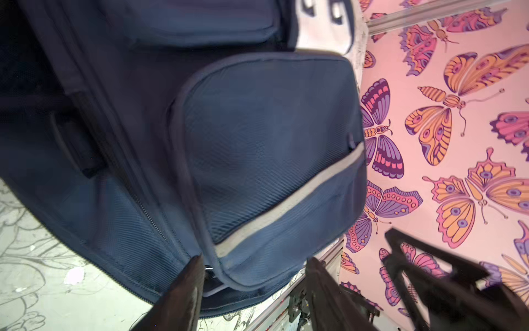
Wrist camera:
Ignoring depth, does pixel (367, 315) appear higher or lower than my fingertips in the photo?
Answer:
lower
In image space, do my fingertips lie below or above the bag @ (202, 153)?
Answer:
below
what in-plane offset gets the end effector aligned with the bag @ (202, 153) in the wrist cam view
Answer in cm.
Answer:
left by 2.7 cm, up by 4.5 cm
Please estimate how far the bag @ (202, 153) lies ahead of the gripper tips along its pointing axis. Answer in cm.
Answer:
3.3 cm
